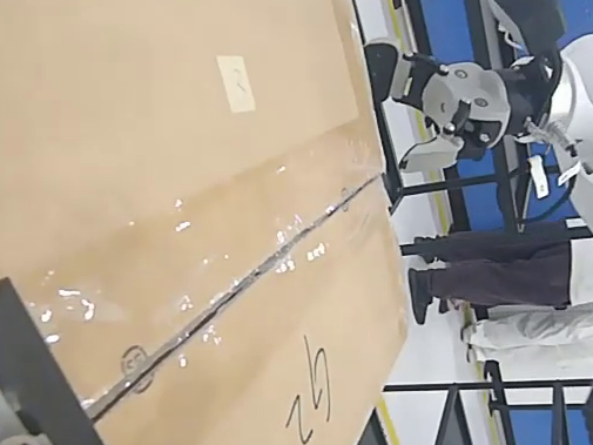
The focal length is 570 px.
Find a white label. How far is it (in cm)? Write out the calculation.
Pixel: (231, 66)
Edge pixels: (229, 57), (244, 112)
Apparent size = √((244 - 229)² + (112 - 57)²) = 57 px
True size ≈ 2.0 cm
Depth = focal length × true size / apparent size = 570 × 2.0 / 57 = 20.0 cm
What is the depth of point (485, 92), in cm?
46.6
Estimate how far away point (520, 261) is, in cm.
257.3
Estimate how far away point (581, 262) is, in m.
2.443
